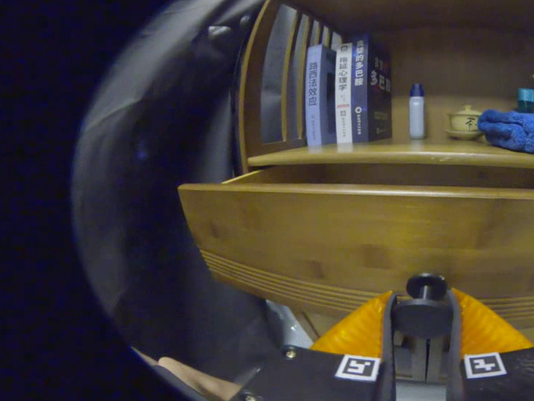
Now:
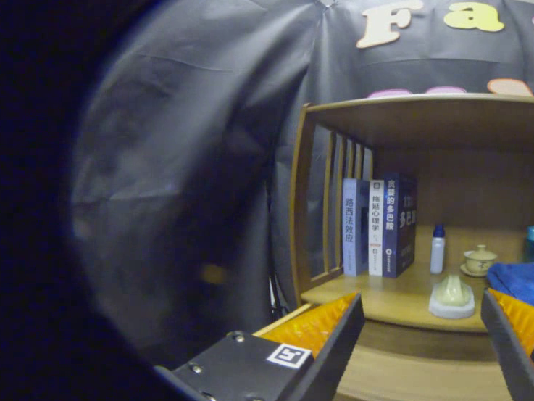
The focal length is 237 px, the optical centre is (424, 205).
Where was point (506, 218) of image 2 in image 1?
[491, 89]
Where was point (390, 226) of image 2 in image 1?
[359, 82]
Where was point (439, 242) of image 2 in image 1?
[418, 101]
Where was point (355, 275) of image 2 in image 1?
[320, 144]
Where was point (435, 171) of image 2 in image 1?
[410, 46]
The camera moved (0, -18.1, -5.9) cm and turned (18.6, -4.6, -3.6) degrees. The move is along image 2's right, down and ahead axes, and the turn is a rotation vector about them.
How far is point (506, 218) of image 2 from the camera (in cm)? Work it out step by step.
Same point in image 1: (491, 89)
Lens distortion: too large to triangulate
Depth by eye ≈ 62.0 cm
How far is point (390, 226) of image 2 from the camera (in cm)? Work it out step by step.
Same point in image 1: (359, 82)
Lens distortion: too large to triangulate
Depth by eye ≈ 50.9 cm
